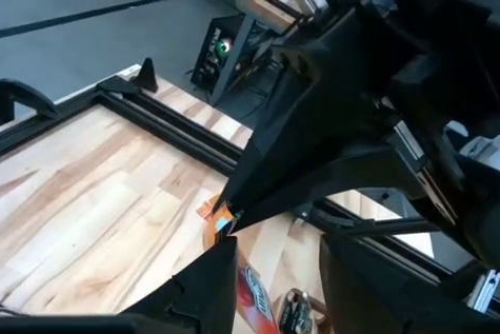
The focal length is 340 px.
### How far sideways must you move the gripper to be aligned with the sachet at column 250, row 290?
Best guess: 0.4 inches to the left.

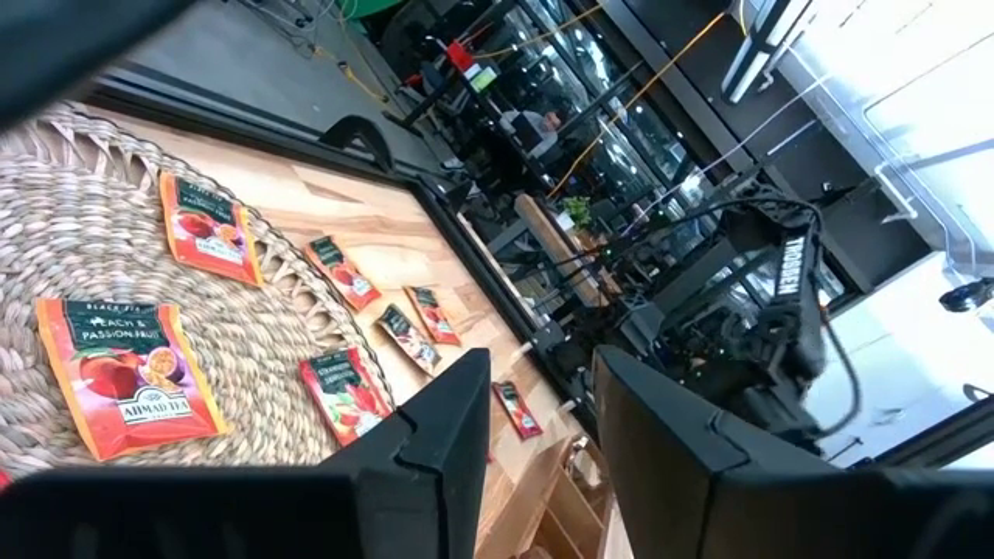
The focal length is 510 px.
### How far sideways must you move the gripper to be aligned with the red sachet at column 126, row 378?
Best guess: 6.9 inches to the left.

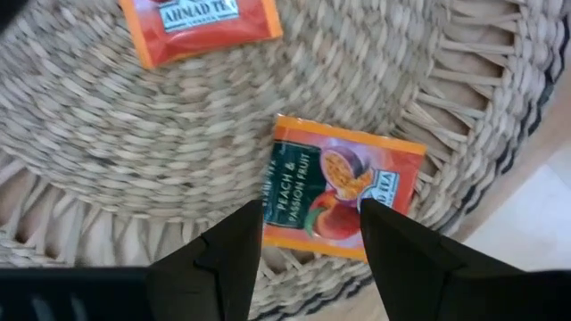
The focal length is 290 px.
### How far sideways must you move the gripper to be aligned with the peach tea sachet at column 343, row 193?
Best guess: 0.7 inches to the right.

